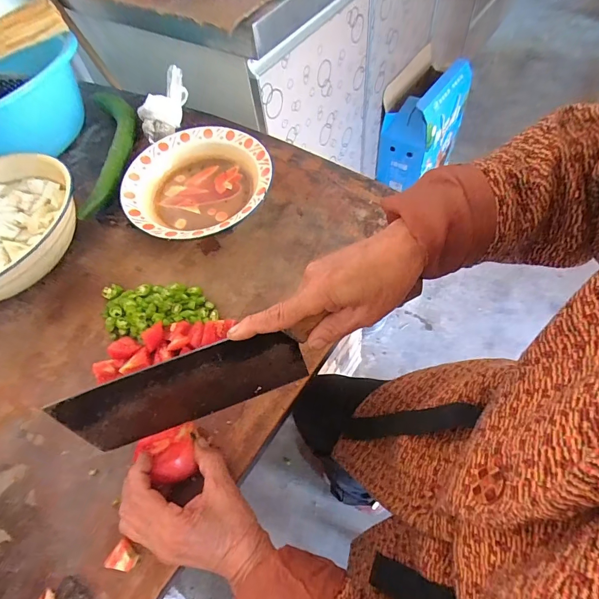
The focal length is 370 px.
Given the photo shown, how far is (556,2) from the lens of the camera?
1.778m

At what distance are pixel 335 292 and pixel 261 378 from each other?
12.8 centimetres

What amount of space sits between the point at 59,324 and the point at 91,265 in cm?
9.0

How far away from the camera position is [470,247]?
289 mm

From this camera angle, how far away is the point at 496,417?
0.892 feet

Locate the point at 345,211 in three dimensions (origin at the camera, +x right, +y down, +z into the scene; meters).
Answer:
(0.065, -0.124, 0.525)

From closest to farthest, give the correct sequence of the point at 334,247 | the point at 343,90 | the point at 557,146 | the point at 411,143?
the point at 557,146 → the point at 334,247 → the point at 343,90 → the point at 411,143

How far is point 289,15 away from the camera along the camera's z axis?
0.588m

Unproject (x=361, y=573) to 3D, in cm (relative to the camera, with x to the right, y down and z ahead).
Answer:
(7.4, 32.6, 43.9)

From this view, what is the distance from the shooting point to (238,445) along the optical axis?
383mm

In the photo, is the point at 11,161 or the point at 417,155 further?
the point at 417,155

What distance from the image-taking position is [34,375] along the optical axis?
0.436 metres

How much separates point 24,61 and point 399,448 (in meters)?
0.838

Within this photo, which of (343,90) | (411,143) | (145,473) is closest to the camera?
(145,473)

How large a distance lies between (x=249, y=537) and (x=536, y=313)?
1.083 metres

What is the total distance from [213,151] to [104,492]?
1.544 ft

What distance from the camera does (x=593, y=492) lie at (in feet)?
0.501

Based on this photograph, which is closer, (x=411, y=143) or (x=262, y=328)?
(x=262, y=328)

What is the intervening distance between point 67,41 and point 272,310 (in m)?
0.681

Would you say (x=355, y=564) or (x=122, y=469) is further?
(x=355, y=564)

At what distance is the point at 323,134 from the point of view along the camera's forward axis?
898mm

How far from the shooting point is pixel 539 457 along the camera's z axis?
0.699 ft

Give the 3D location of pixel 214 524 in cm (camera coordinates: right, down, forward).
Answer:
(-6.9, 18.4, 30.1)
